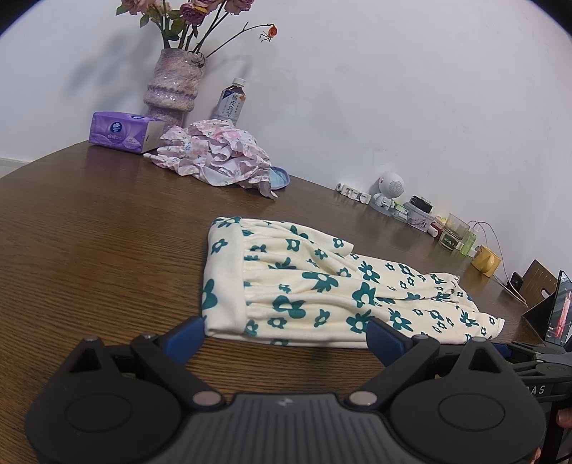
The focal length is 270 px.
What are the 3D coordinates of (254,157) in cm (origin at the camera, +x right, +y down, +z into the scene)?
(-5.4, -17.4, 43.5)

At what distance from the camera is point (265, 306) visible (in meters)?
0.171

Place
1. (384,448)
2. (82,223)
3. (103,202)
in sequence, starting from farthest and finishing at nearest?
(103,202) > (82,223) > (384,448)

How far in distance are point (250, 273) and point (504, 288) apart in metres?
0.933

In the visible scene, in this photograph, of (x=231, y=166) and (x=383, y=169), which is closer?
(x=231, y=166)

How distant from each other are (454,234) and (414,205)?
17.5cm

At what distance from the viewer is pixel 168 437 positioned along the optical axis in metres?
0.044

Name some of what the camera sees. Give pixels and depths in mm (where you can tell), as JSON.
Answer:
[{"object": "screen", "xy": [561, 311]}, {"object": "brown table", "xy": [89, 250], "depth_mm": 176}, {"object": "yellow mug", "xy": [484, 261], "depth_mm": 687}, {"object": "purple tissue box", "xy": [125, 132], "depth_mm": 398}, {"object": "flower vase", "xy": [175, 86], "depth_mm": 471}]

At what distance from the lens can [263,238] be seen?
20.7cm

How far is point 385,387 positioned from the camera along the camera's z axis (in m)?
0.065

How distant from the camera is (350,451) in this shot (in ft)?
0.137

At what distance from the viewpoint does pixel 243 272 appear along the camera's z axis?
0.595ft

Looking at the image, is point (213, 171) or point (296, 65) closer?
point (213, 171)

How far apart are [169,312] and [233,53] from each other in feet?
2.308

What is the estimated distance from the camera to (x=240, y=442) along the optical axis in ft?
0.146

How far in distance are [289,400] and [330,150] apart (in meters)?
0.777

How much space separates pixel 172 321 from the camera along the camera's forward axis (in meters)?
0.158

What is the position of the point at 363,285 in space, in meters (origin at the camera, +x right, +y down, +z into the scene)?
(0.068, 0.024, 0.225)
